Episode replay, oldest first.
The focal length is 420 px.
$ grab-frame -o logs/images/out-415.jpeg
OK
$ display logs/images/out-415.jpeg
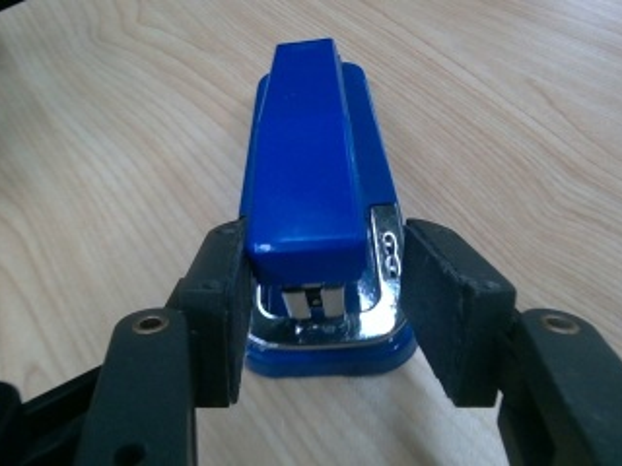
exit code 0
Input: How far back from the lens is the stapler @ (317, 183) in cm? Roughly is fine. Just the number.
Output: 8
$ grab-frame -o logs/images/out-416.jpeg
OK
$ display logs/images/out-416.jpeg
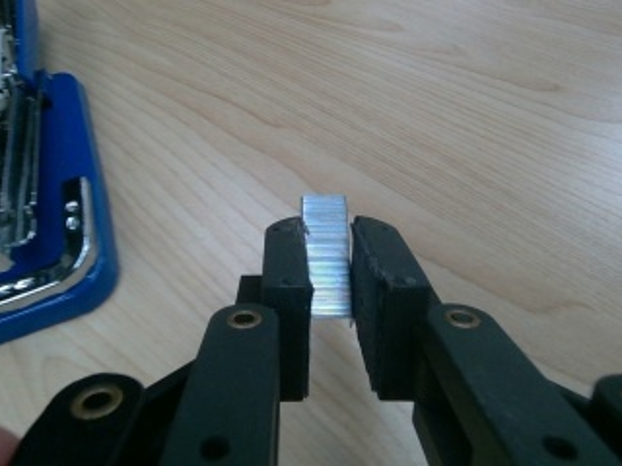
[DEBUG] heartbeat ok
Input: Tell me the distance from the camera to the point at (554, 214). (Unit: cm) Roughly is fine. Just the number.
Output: 16
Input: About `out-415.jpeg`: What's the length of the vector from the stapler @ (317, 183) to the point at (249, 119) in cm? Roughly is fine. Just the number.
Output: 12
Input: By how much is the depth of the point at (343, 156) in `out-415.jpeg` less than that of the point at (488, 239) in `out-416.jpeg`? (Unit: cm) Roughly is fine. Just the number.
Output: 7
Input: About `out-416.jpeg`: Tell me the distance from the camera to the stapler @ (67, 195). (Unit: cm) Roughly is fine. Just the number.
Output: 16
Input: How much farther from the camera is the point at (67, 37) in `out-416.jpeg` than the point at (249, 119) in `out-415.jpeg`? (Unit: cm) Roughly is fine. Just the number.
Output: 5
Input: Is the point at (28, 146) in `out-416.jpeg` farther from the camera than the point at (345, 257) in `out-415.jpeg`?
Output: Yes
